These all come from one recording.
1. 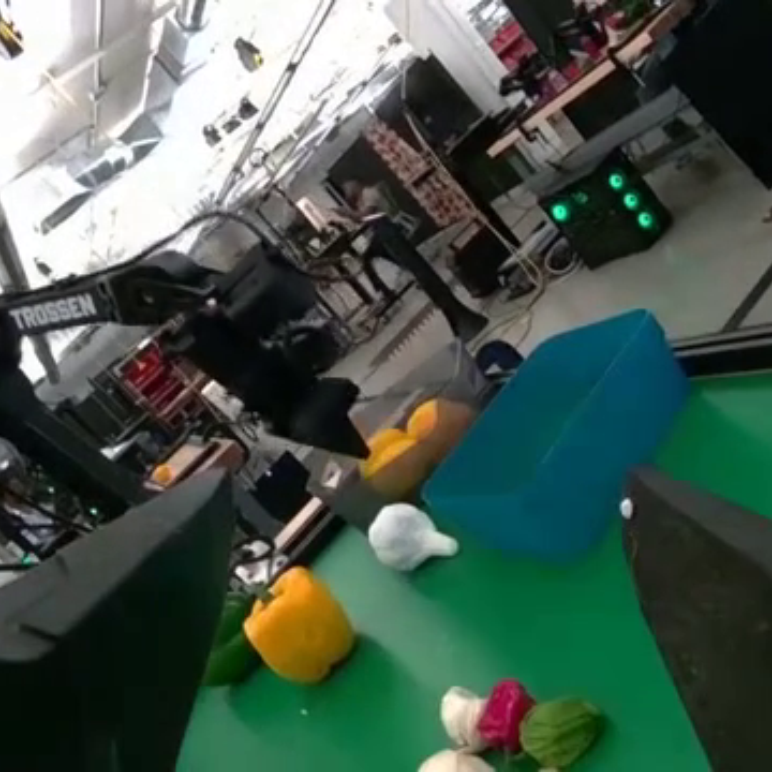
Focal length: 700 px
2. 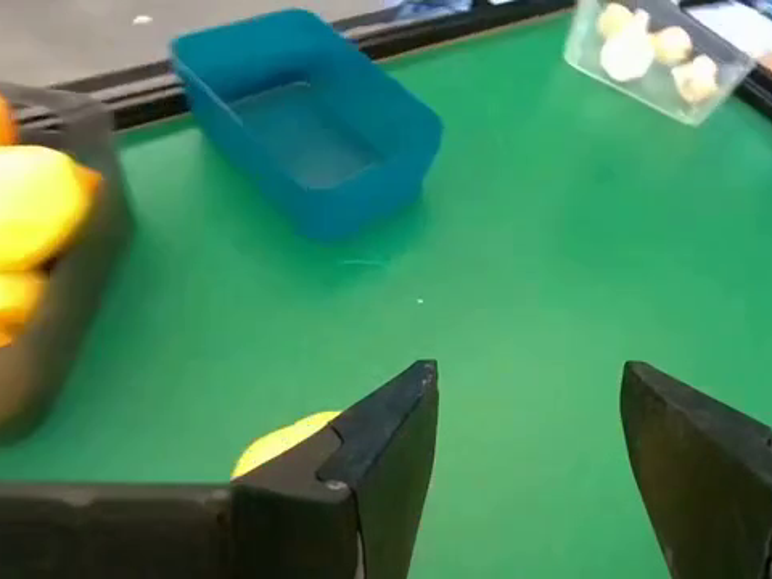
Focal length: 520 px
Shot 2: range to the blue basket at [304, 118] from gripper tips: 42 centimeters.
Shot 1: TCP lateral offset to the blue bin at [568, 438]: Right by 12 centimeters.
